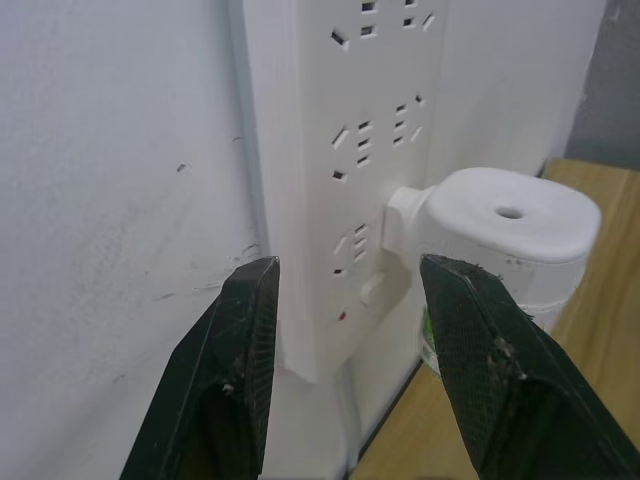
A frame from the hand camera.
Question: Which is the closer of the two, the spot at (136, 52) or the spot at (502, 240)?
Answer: The spot at (136, 52).

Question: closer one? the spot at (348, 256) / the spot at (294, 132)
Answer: The spot at (294, 132).

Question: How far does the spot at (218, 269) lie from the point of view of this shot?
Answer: ~5.4 inches.

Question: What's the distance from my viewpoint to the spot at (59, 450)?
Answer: ~4.5 inches.

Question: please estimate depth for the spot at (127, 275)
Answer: ~4.4 inches.

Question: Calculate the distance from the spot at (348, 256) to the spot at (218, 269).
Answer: ~1.9 inches.

